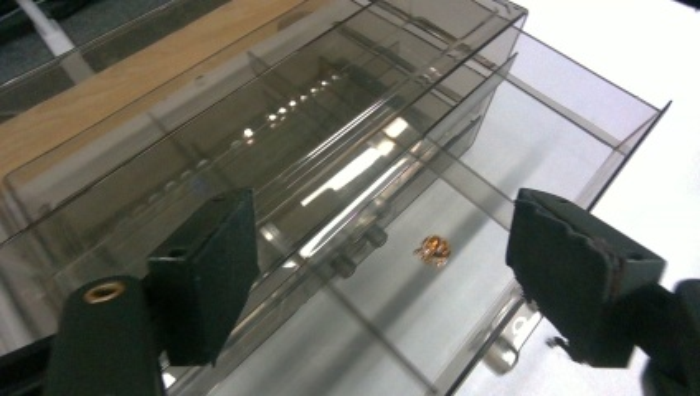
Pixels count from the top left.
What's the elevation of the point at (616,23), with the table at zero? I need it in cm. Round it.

It's 0 centimetres up.

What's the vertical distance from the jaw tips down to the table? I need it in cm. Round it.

I'd estimate 11 centimetres.

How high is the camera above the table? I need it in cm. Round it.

The camera is at 21 centimetres.

